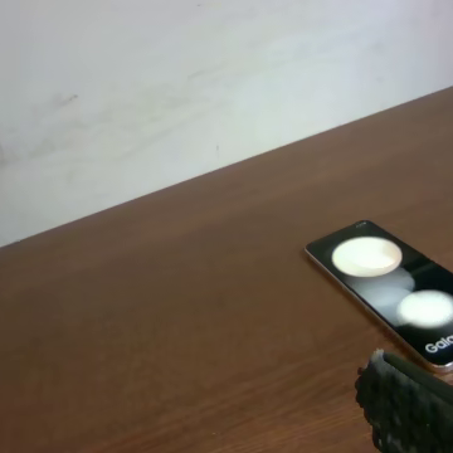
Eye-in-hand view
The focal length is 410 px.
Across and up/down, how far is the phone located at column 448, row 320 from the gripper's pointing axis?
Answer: right: 18.4 centimetres, down: 10.8 centimetres
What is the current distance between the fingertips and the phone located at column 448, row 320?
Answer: 26.2 centimetres
